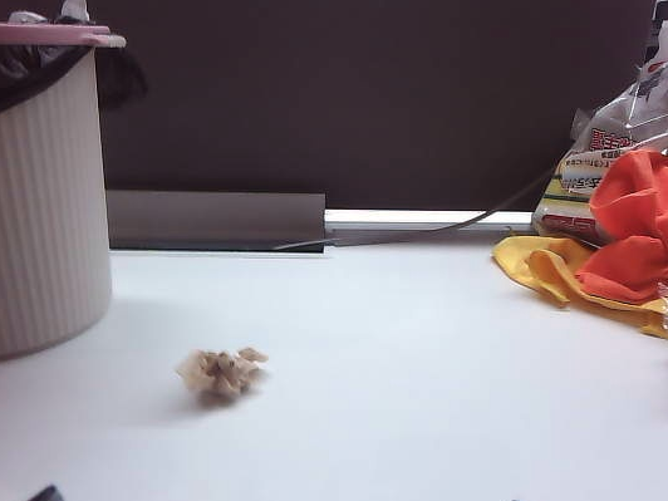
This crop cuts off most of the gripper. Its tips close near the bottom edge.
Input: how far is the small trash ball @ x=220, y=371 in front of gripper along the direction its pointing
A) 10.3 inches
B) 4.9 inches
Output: A) 10.3 inches
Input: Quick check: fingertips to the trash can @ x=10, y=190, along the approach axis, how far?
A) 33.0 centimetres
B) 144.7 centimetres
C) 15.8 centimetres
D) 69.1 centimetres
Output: A) 33.0 centimetres
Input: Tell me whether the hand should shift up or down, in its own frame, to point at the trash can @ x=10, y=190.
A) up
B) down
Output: B) down
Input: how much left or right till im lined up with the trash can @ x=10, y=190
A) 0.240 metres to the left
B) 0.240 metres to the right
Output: A) 0.240 metres to the left
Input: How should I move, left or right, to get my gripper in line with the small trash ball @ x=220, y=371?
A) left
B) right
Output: A) left
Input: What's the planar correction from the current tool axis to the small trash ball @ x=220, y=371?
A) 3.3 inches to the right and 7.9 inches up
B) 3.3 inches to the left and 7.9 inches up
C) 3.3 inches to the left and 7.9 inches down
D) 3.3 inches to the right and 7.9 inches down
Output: C) 3.3 inches to the left and 7.9 inches down
